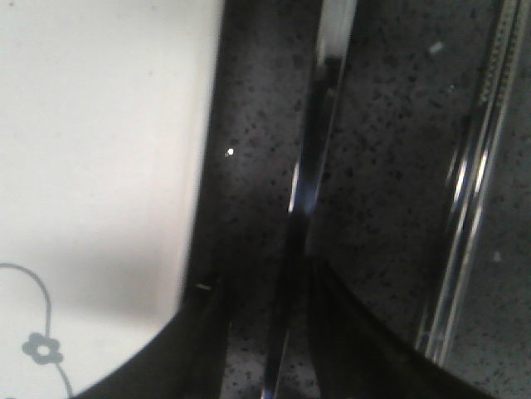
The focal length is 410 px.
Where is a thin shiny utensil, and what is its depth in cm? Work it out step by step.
Pixel: (470, 170)
Opposite edges: (449, 174), (488, 183)
Size in pixels = √((488 - 449)² + (183 - 174)²) = 40 px
Real size ≈ 1.2 cm
Depth = focal length × real size / size in pixels = 410 × 1.2 / 40 = 12.3 cm
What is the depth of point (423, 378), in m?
0.064
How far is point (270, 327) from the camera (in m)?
0.130
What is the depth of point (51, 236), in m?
0.118
